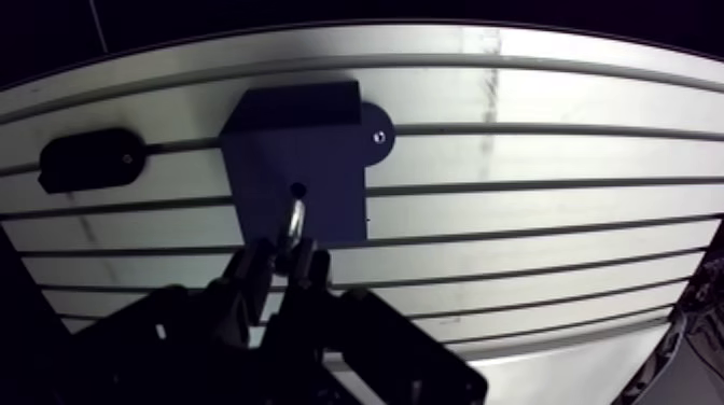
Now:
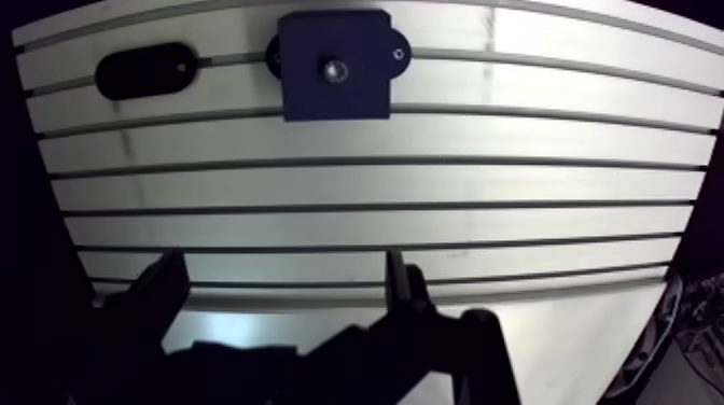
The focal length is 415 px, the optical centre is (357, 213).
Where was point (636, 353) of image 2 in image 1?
[634, 383]
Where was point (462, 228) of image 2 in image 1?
[455, 299]
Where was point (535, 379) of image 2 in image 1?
out of view
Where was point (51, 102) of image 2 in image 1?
[4, 185]
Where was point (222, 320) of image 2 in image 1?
hidden
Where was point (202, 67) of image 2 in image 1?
[151, 154]
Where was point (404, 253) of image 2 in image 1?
hidden
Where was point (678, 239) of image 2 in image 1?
[685, 283]
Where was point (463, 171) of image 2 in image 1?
[457, 248]
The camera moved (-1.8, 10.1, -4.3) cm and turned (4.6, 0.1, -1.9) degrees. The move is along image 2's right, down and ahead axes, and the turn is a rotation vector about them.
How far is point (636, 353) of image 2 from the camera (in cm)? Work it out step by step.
Same point in image 1: (634, 383)
Lens distortion: too large to triangulate
Depth by eye ≈ 53.7 cm
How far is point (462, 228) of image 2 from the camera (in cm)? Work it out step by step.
Same point in image 1: (455, 299)
Lens distortion: small
With the camera's turn undone = (455, 299) rotated by (-4.6, -0.1, 1.9) degrees = (453, 338)
Parallax in y = 338 − 228 = 110 px
Pixels from centre = 338 − 213 = 125 px
Depth = (focal length × move down − pixels from centre × move ahead) ÷ parallax = (415 × 10.1 − 125 × (-4.3)) ÷ 110 = (4191.5 − (-537.5)) ÷ 110 = 4729 ÷ 110 = 43.0 cm
